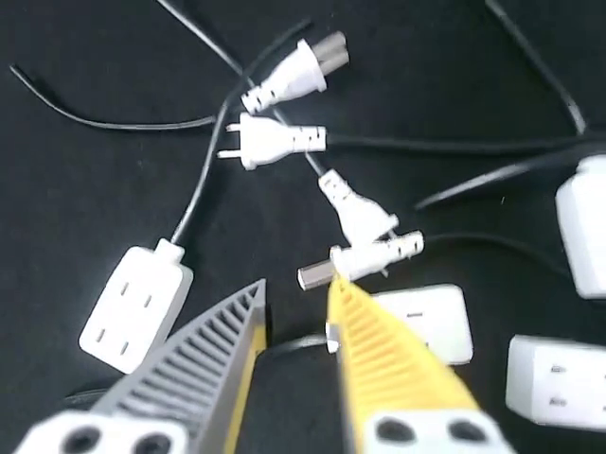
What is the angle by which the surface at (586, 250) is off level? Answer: 50 degrees
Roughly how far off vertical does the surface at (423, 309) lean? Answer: 85 degrees
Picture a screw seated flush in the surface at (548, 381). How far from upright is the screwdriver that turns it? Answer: 5 degrees
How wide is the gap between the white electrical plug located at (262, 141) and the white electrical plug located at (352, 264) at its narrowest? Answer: 4.5 cm
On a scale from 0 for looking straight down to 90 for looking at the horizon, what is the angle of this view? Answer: 6 degrees
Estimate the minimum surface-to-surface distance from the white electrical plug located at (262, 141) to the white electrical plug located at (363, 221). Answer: 1.0 cm
